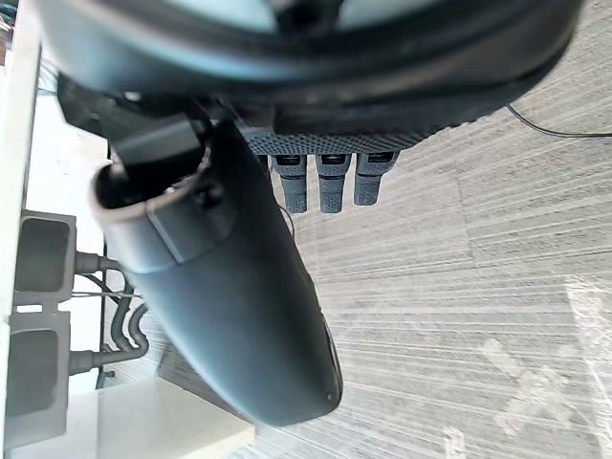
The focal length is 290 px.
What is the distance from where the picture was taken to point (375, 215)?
28.85 inches

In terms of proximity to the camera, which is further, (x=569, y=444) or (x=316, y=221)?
(x=316, y=221)

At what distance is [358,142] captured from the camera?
0.090 m

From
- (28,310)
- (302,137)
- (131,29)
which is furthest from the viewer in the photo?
(28,310)

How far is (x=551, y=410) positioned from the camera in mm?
477

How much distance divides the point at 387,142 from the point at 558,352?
593 millimetres

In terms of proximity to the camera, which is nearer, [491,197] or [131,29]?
[131,29]

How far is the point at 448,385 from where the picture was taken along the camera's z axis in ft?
1.955

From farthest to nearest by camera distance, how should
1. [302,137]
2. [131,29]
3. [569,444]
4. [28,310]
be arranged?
[28,310]
[569,444]
[302,137]
[131,29]

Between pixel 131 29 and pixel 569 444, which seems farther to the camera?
pixel 569 444

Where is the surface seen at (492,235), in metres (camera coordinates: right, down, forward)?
(0.346, 0.002, 0.548)

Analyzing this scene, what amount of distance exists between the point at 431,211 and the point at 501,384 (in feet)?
1.157

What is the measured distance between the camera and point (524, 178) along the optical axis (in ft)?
1.686

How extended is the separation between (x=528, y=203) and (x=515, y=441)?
16.69 inches

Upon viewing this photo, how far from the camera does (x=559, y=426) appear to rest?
0.466 m

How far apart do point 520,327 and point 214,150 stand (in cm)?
63.6

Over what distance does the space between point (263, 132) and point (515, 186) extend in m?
0.595

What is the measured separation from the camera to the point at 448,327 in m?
0.600

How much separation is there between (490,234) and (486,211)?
0.045 m

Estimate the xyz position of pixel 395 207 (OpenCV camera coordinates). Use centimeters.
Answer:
(20.4, -6.6, 69.3)

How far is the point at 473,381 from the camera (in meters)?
0.563

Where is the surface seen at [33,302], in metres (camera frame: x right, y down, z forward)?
(-0.754, 0.185, 0.780)

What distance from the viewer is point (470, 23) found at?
0.129ft
